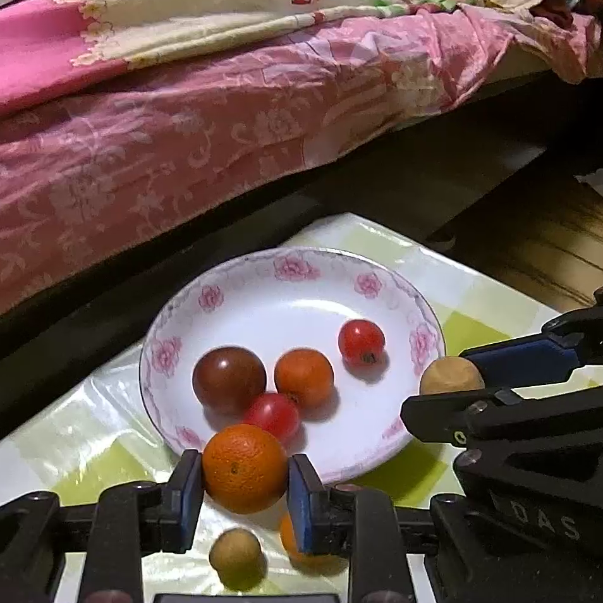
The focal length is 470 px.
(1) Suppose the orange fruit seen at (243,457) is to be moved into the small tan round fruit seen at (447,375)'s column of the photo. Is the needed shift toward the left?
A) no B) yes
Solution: A
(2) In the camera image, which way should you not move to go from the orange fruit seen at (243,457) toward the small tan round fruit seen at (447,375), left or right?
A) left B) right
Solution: A
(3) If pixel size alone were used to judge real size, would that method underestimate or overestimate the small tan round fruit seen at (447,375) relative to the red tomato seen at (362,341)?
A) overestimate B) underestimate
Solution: A
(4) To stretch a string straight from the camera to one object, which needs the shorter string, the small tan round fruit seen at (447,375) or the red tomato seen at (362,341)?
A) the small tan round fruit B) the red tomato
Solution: A
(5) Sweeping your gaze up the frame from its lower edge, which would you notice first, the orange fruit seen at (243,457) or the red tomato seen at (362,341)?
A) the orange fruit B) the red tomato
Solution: A
